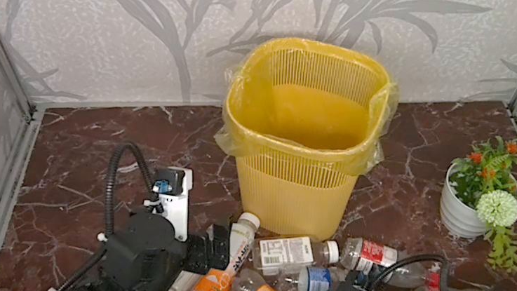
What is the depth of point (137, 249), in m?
0.54
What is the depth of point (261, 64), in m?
0.92
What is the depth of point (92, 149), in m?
1.15
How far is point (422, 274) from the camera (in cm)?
93.5
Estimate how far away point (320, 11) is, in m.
1.08
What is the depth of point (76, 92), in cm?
124.3
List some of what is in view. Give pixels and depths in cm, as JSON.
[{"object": "white pot artificial flowers", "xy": [481, 191], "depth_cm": 90.5}]
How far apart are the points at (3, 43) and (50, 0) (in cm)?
15.6
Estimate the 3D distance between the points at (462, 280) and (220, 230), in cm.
52.5
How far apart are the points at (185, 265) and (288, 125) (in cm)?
46.3
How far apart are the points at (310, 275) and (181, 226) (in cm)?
32.2
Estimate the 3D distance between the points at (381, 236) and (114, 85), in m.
0.70
